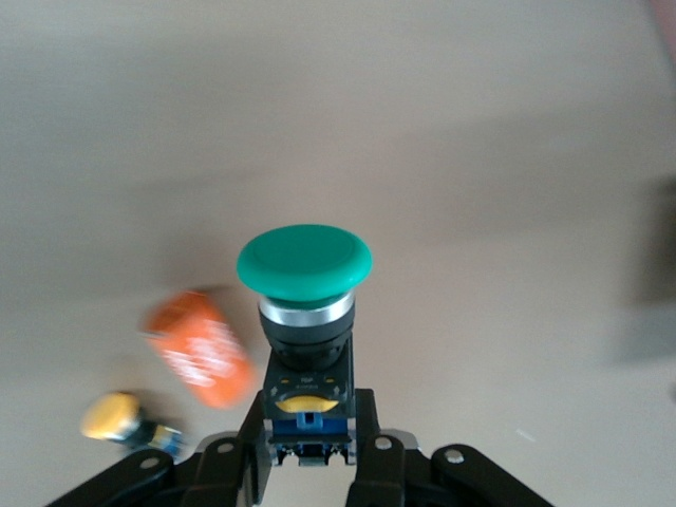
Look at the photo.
Prompt: As a shutter curtain closes across the frame starting from the right, which is hidden last, the orange cylinder at [186, 330] or the green button at [294, 263]?
(a) the green button
(b) the orange cylinder
Response: (b)

Prompt: If a robot misplaced the green button at [294, 263] onto the orange cylinder at [186, 330]'s location, which direction in the image fixes it, left or right?
(a) left
(b) right
Response: (b)

Prompt: If the camera moved only as far as the green button at [294, 263] is away, would it still fall short of the orange cylinder at [186, 330]?
(a) yes
(b) no
Response: (a)

Prompt: Turn the image a quarter turn anticlockwise: which of the green button at [294, 263] or the yellow button at [111, 417] is then nearer the right-hand edge?
(a) the yellow button
(b) the green button
Response: (a)

Prompt: Which way, left or right, should you tell someone standing behind the camera and facing the same way to turn so the yellow button at [111, 417] is straight ahead?
(a) left
(b) right
Response: (a)

